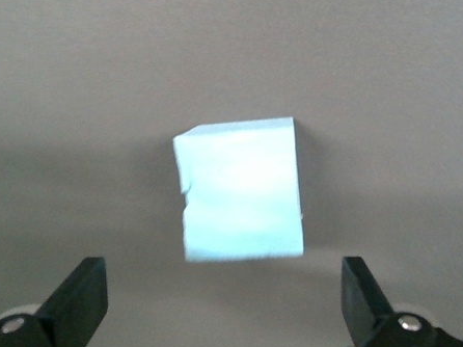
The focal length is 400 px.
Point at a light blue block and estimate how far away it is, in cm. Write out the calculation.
Location: (238, 166)
Opposite edges: (185, 195), (296, 186)
Size in pixels = sqrt((296 - 185)^2 + (195 - 186)^2) = 111 px
Real size ≈ 5.5 cm
Distance from the camera = focal length * real size / size in pixels = 400 * 5.5 / 111 = 19.8 cm
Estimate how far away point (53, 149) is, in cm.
25.4
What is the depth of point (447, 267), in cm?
24.6
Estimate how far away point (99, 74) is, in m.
0.246
